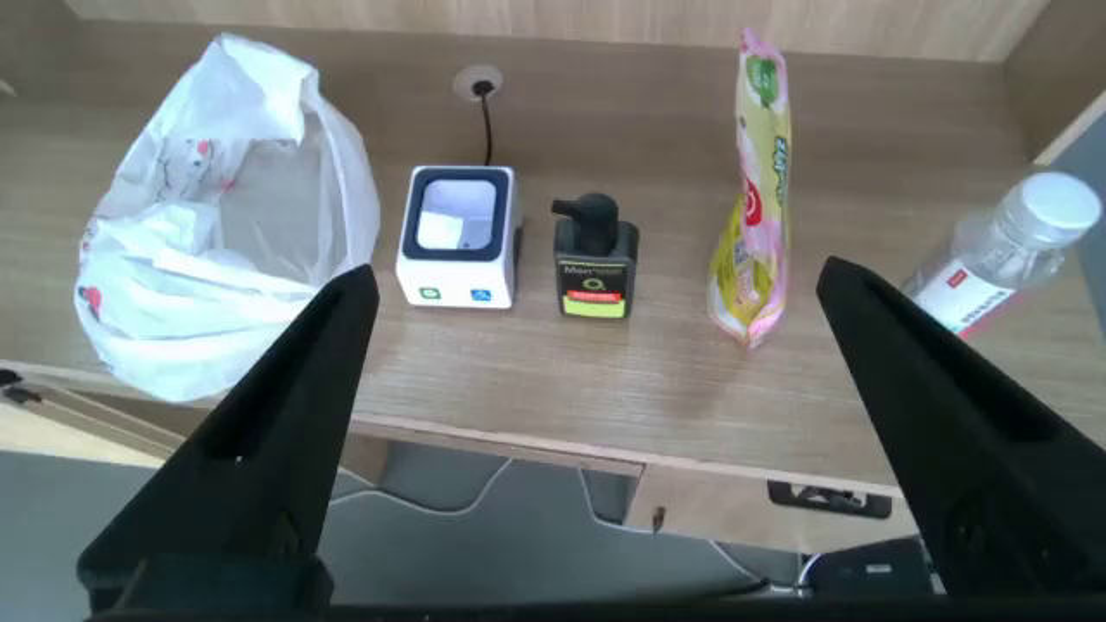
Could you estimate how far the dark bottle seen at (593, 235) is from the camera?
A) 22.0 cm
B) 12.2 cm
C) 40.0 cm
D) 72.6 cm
C)

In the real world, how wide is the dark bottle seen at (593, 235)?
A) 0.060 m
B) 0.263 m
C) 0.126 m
A)

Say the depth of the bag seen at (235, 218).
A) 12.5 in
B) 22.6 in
B)

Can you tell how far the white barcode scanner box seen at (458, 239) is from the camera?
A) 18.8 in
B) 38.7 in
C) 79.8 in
A)

